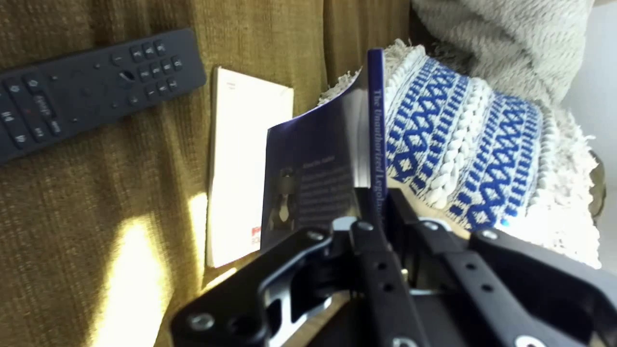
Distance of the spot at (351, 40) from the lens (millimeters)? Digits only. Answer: 592
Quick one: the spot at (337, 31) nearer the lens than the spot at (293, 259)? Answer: No.
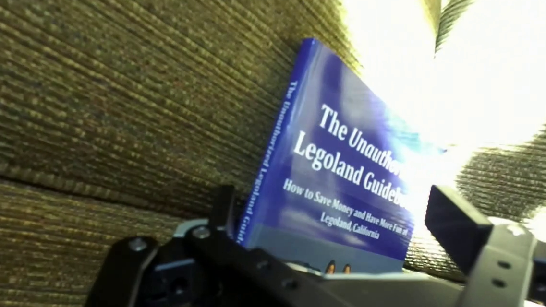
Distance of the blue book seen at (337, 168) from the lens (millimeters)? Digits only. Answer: 179
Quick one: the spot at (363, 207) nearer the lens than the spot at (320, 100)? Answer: No.
